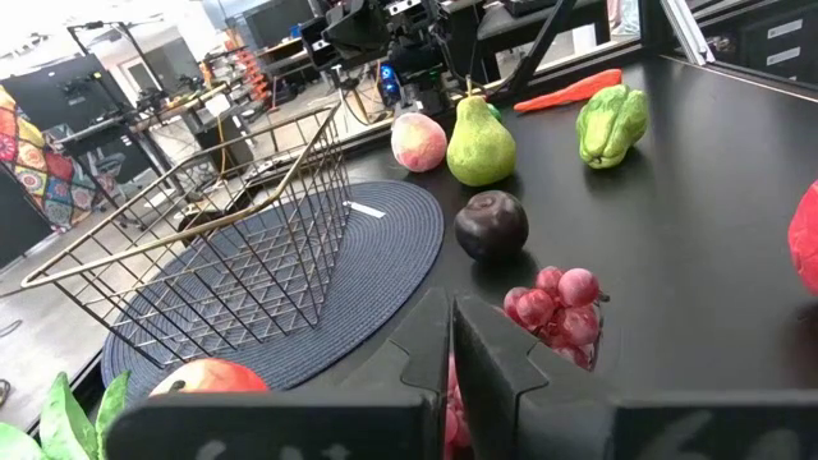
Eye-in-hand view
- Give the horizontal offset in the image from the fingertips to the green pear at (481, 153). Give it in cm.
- 5.4cm to the right or so.
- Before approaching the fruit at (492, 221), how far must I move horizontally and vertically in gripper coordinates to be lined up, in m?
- The gripper should go 0.046m to the right and 0.037m down.
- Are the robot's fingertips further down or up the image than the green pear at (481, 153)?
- In the image, the robot's fingertips appear further down.
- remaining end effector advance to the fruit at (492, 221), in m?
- Around 0.184m to go.
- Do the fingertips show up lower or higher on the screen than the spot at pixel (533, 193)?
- The fingertips are lower in the camera image.
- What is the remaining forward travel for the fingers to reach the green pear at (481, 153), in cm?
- 29.9cm in the pointing direction.
